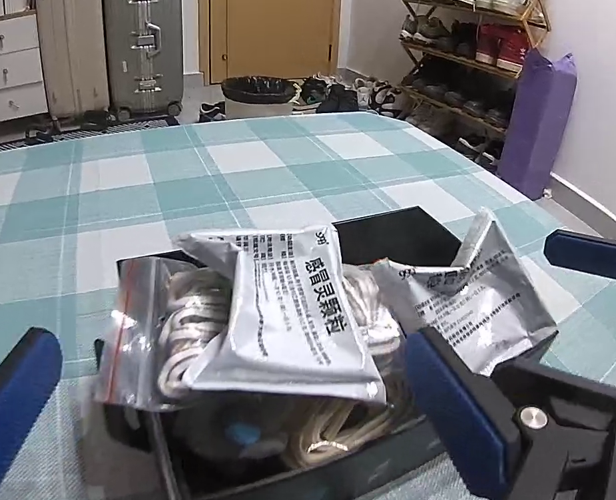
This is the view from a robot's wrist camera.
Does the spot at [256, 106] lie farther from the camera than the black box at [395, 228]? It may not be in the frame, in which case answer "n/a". Yep.
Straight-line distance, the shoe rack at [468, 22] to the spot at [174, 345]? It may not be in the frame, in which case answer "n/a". About 1845 millimeters.
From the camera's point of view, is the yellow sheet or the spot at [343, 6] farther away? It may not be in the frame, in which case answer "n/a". n/a
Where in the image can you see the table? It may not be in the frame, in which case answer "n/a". [76, 222]
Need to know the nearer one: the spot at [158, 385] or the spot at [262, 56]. The spot at [158, 385].
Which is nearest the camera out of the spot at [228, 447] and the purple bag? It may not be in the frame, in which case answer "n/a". The spot at [228, 447].
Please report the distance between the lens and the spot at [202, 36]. About 2062 millimeters.
